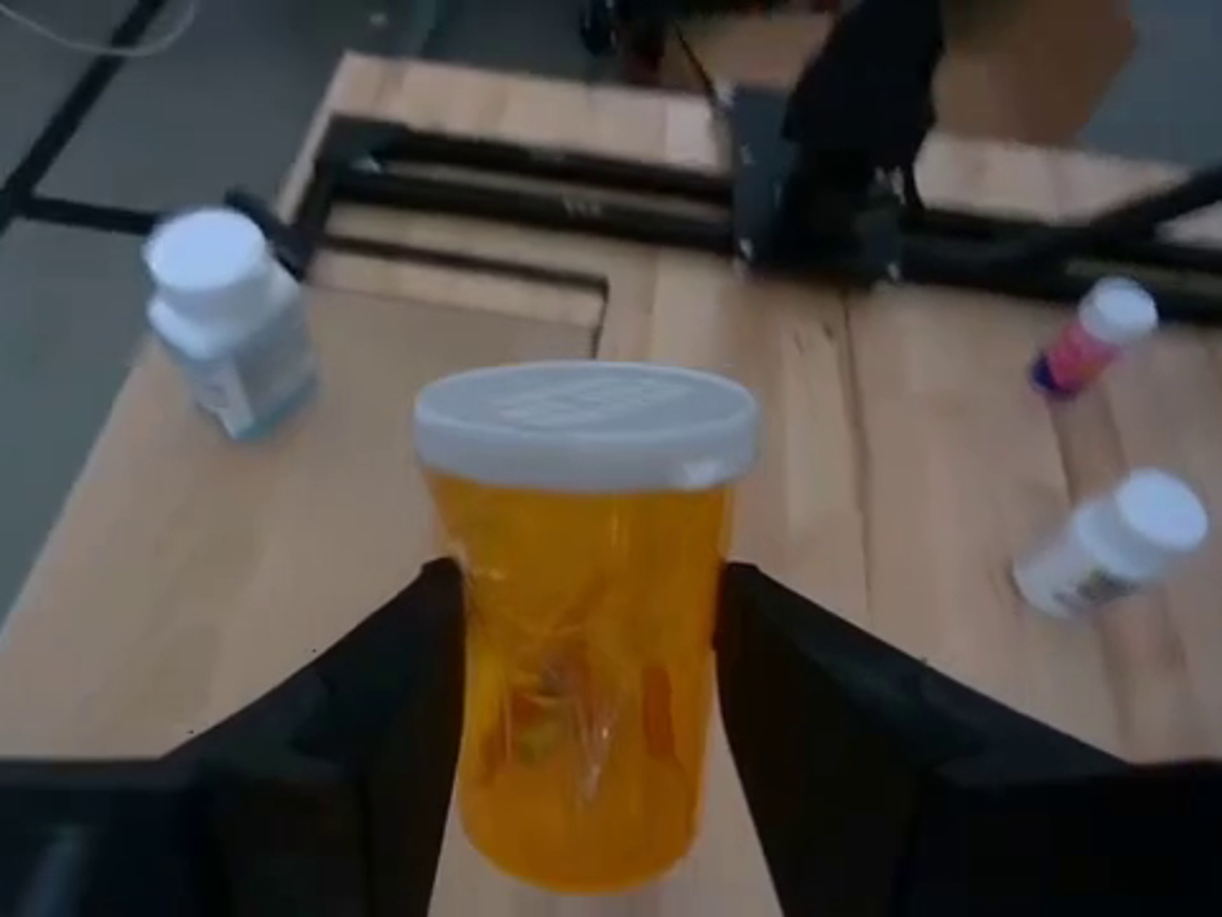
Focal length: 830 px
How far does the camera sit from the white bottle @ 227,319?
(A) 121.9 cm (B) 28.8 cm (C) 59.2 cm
B

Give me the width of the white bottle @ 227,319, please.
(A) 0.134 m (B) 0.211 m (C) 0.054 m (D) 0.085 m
C

